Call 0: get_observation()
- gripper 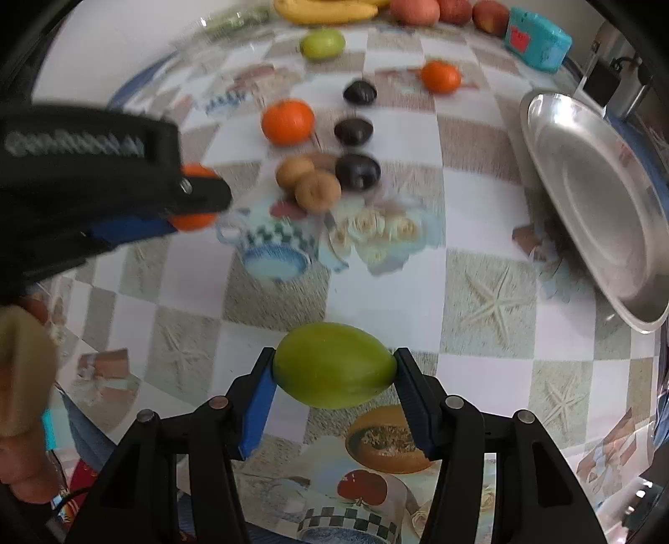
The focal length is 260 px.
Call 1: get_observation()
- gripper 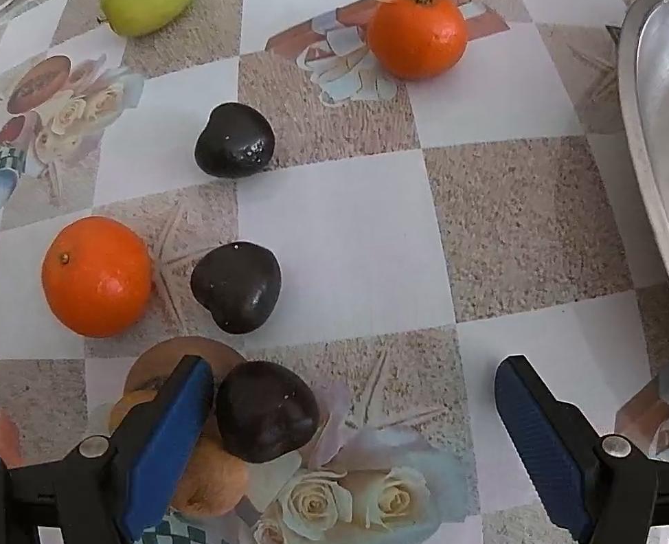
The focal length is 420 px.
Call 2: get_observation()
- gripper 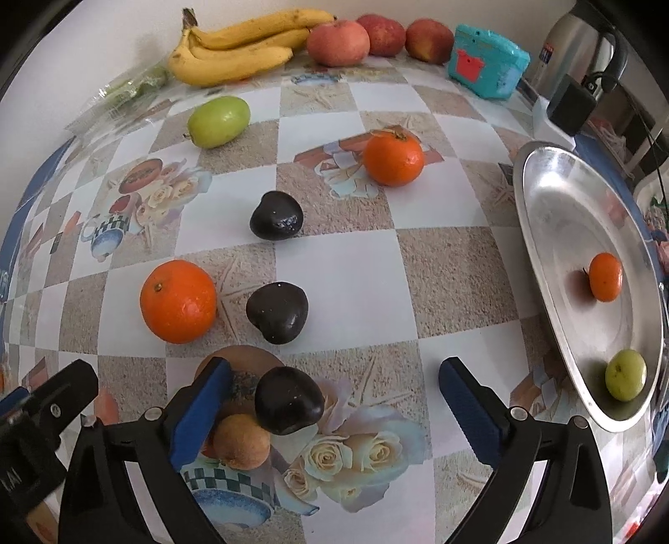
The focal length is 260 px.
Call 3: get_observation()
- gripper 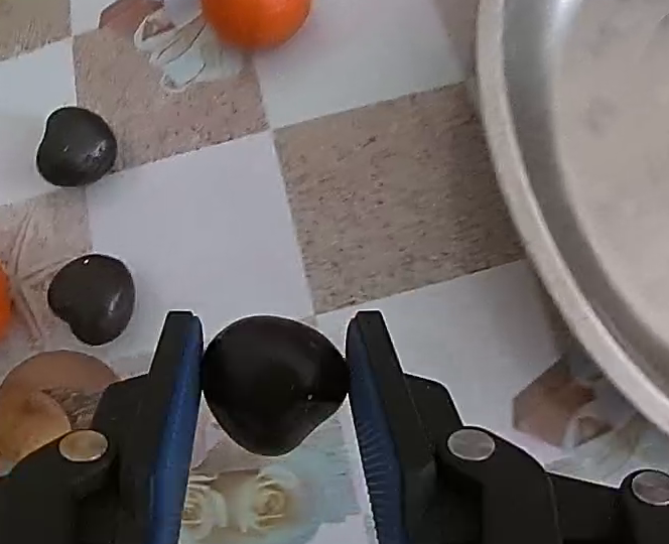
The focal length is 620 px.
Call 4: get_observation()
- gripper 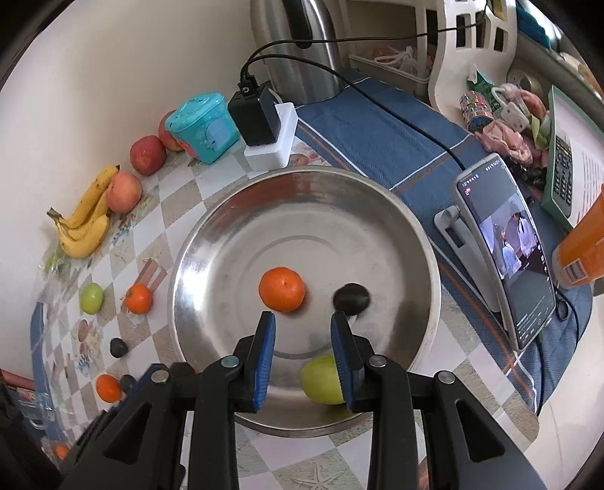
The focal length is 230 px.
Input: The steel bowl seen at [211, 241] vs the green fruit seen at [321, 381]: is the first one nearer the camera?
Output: No.
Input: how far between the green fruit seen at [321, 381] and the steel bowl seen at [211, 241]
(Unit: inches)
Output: 6.6 inches.
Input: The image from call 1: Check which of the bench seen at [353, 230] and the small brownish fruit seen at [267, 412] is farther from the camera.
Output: The bench.
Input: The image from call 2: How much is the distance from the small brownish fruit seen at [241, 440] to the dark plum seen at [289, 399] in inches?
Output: 1.1 inches.
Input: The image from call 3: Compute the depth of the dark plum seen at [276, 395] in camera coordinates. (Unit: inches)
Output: 4.6 inches.
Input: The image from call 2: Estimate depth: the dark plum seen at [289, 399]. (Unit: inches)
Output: 3.5 inches.
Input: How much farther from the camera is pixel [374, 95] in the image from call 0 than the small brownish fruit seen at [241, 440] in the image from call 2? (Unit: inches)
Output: 3.2 inches.
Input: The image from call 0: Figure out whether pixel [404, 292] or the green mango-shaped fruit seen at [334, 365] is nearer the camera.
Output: The green mango-shaped fruit seen at [334, 365].
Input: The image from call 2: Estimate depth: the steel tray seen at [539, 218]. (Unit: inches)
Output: 5.5 inches.
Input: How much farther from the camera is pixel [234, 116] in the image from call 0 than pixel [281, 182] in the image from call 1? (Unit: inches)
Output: 2.1 inches.
